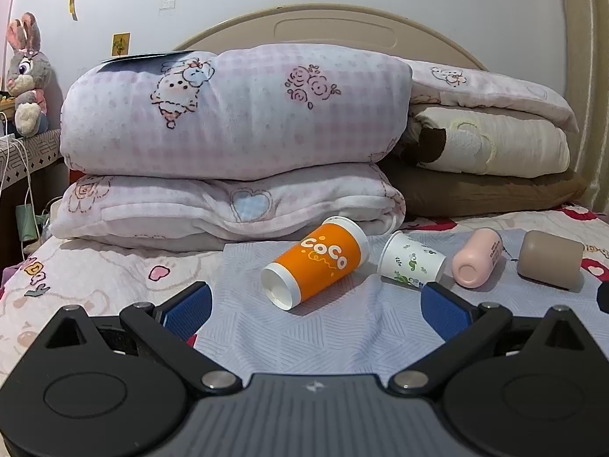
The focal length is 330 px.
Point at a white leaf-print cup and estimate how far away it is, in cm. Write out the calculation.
Location: (412, 262)
Opposite edges: (402, 283), (421, 243)
Size in the image = sqrt((421 - 402)^2 + (283 - 243)^2) = 44 px
Physical size ≈ 5.9 cm
Distance = focal length * physical size / size in the image = 330 * 5.9 / 44 = 44.3 cm
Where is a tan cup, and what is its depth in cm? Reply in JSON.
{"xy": [550, 260], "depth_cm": 39.1}
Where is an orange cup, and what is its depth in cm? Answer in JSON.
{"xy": [317, 262], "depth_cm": 39.1}
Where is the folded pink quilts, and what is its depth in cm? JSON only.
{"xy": [231, 156], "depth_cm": 49.8}
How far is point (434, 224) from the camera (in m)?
0.697
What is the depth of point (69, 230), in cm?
45.6
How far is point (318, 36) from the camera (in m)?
0.943
